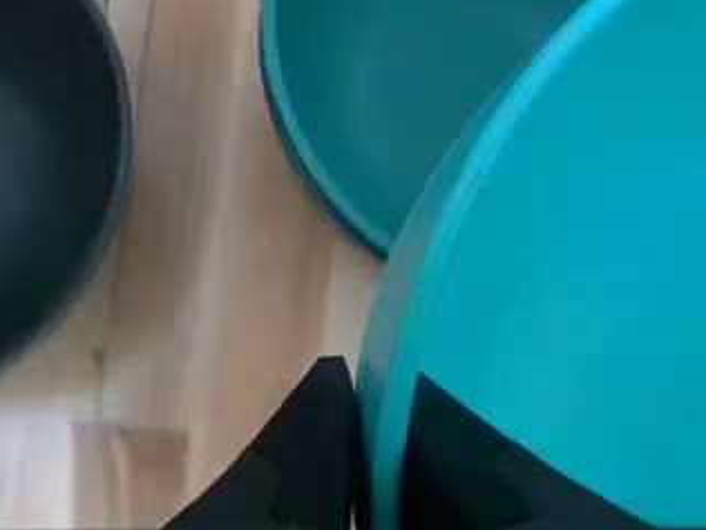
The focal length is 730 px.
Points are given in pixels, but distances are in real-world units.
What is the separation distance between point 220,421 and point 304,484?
0.631 feet

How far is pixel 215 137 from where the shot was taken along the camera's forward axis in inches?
10.41

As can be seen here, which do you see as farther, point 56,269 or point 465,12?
point 465,12

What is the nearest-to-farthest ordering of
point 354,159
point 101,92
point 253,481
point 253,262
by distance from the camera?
point 253,481 < point 101,92 < point 354,159 < point 253,262

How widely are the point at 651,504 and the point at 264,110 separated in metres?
0.187

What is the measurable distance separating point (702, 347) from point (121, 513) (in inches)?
7.34

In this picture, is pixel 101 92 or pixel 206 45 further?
pixel 206 45

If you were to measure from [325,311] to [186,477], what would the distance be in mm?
76

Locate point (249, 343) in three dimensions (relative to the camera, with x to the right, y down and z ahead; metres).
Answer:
(-0.038, 0.028, 0.257)

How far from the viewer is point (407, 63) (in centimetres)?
25.1

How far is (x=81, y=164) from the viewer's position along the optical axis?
21.5 centimetres

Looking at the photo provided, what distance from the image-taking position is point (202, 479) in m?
0.246

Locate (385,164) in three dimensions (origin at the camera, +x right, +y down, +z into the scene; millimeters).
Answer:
(10, -34, 245)

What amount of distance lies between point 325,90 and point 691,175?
0.129 meters

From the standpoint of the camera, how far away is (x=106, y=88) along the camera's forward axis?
0.192 metres

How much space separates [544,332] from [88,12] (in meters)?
0.144

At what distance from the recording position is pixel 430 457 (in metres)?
0.074

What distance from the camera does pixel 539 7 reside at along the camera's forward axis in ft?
0.855

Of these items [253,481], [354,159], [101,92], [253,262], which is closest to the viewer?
[253,481]

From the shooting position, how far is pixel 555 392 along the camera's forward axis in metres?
0.130

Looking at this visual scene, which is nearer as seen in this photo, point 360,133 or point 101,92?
point 101,92

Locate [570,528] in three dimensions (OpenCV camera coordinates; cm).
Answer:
(1.7, 2.1, 6.0)

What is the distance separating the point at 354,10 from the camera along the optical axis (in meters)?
0.234
